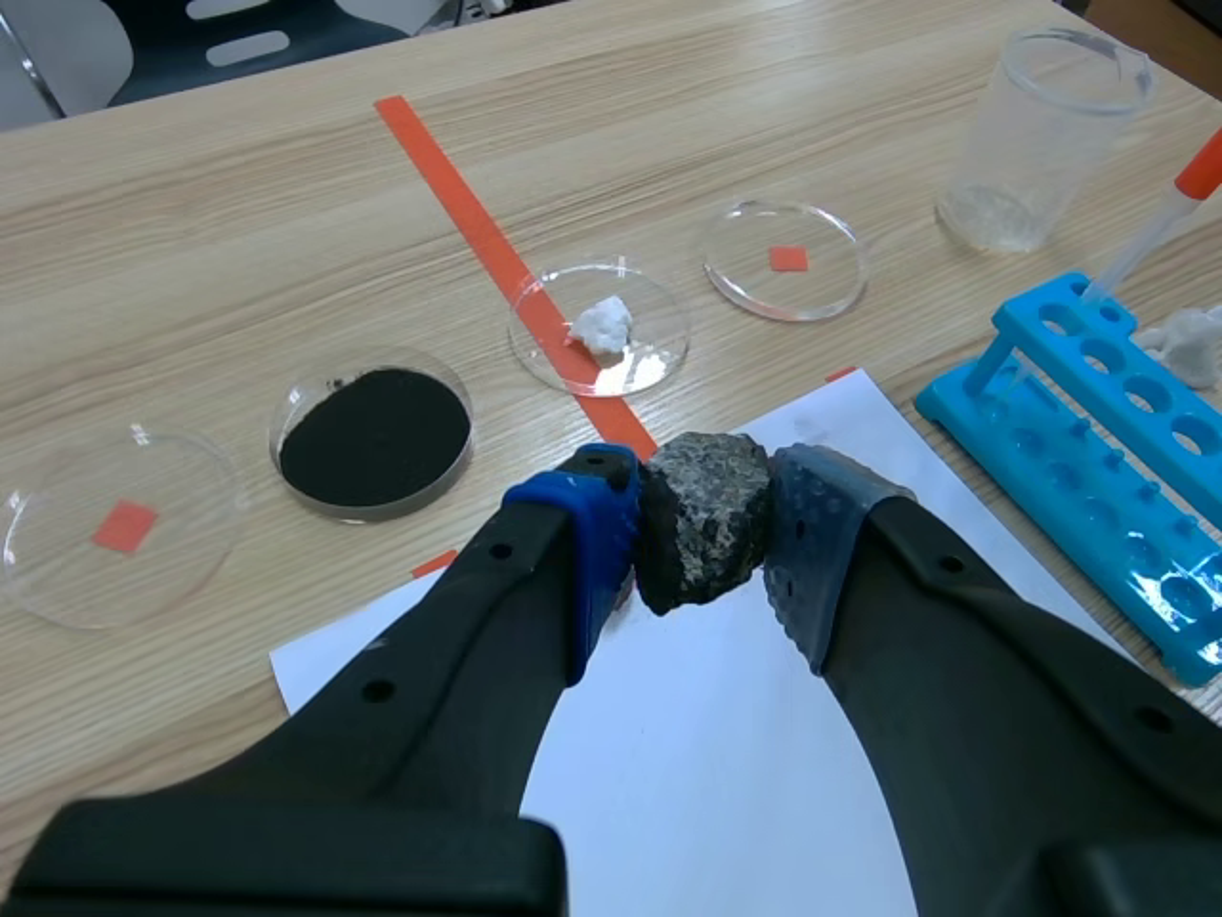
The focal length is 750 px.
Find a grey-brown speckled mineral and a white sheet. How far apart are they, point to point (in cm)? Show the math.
Grey-brown speckled mineral: at (707, 491), depth ≈ 13.7 cm
White sheet: at (701, 778), depth ≈ 26.5 cm
Gap across the image ≈ 10.6 cm
Depth gap = 26.5 − 13.7 = 12.8 cm
Total distance = √(gap across the image² + depth gap²) = √(10.6² + 12.8²) = 16.6 cm
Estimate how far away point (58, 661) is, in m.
0.271
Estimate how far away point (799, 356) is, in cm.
37.7
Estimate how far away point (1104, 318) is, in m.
0.310
